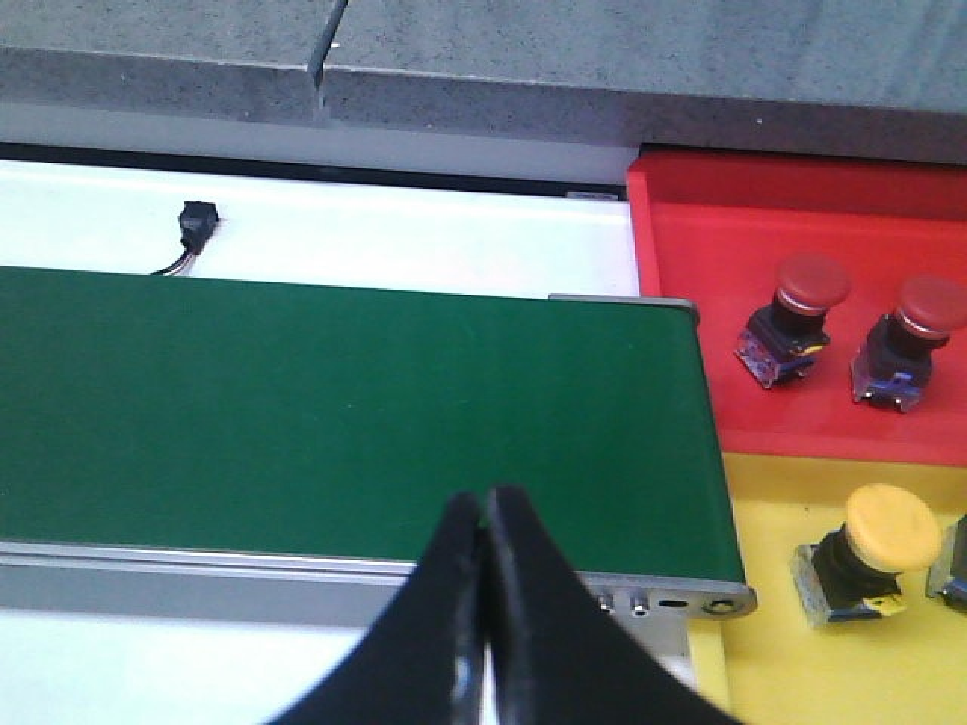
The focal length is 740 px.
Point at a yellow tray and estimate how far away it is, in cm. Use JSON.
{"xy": [774, 671], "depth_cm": 33.8}
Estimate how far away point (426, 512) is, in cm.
30.9
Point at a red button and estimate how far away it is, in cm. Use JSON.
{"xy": [813, 280], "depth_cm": 39.3}
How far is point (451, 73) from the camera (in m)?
0.480
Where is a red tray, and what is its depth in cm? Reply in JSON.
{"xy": [716, 218], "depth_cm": 54.1}
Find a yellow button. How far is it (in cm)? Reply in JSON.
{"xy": [895, 535], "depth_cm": 30.0}
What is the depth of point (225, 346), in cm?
36.1
